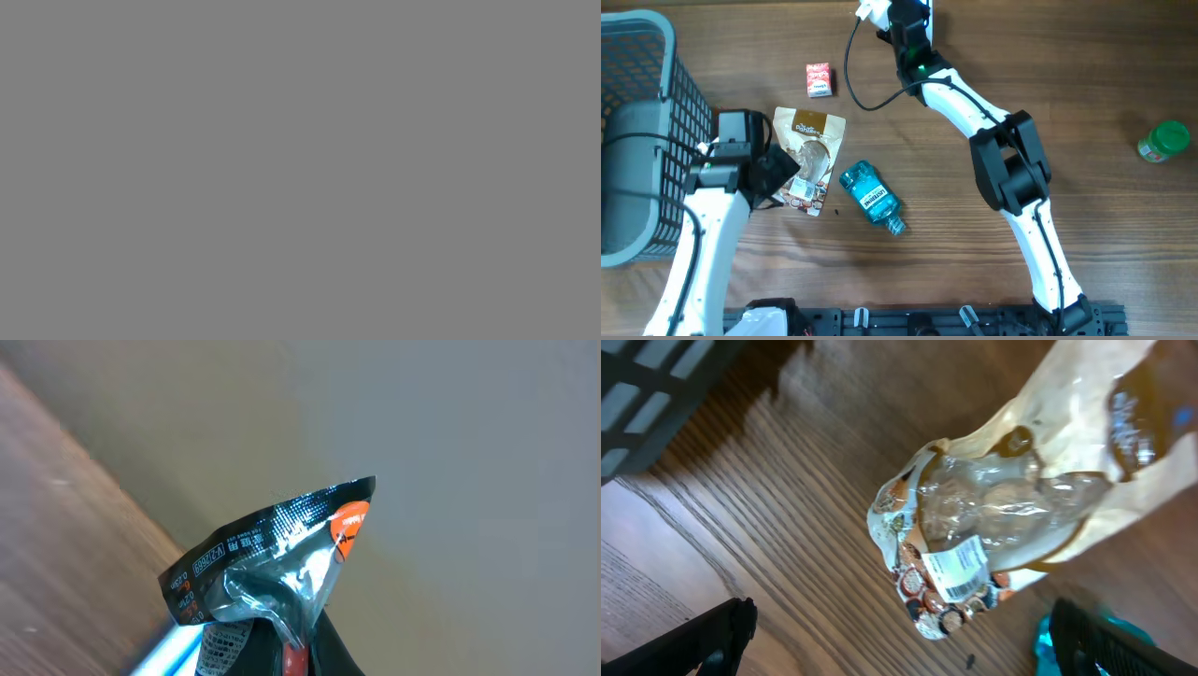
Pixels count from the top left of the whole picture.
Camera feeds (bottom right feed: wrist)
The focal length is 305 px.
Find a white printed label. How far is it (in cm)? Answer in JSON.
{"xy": [955, 568], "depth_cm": 19.3}
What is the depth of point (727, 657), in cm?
8.5
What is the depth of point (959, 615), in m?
0.223
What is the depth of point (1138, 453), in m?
0.191
